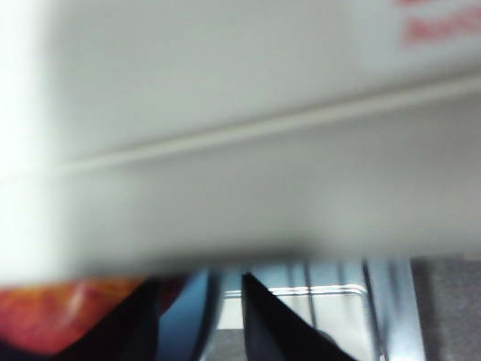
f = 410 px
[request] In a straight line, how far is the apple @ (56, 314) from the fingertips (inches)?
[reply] 1.9
